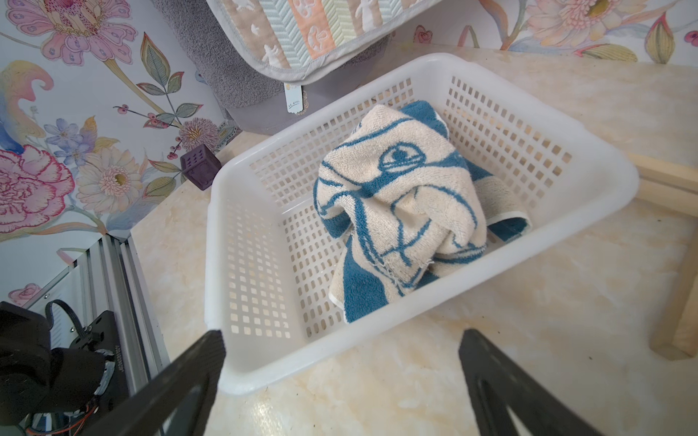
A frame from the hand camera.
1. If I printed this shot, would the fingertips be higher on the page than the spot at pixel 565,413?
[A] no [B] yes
B
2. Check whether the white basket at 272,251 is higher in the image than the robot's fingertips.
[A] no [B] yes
B
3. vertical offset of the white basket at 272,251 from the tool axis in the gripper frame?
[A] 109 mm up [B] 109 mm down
B
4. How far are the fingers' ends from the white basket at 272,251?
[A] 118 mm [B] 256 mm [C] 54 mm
B
